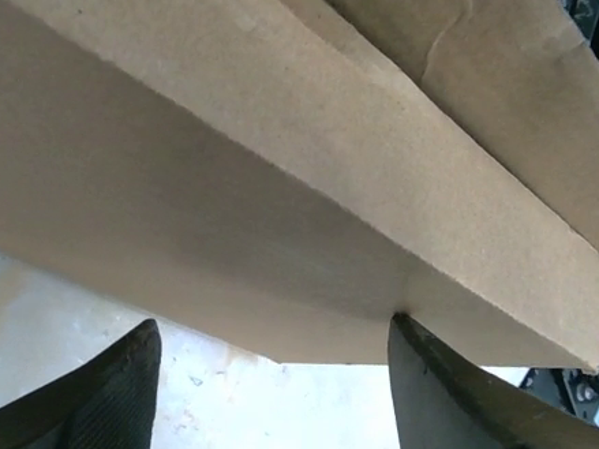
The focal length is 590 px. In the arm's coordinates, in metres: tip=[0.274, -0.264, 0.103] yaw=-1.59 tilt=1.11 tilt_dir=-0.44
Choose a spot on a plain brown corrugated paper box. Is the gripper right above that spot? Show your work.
Plain brown corrugated paper box: at (89, 90)
Spot straight below the gripper: (122, 322)
Gap right in the image: about -0.066 m
Gap up in the image: about 0.036 m
Image right, in the arm's axes = (cos(yaw), sin(yaw)) = (cos(-1.59), sin(-1.59)) = (-0.019, -1.000)
Image up, in the arm's axes = (-sin(yaw), cos(yaw)) = (1.000, -0.019)
Move = gap right * image right + gap up * image up = -0.066 * (-0.019, -1.000) + 0.036 * (1.000, -0.019) = (0.037, 0.065) m
Goal = tip + move = (0.274, -0.264) + (0.037, 0.065) = (0.311, -0.199) m
Length of the move = sqrt(0.037^2 + 0.065^2) = 0.075 m
Lined up (within 0.02 m)? 0.075 >= 0.02, so no
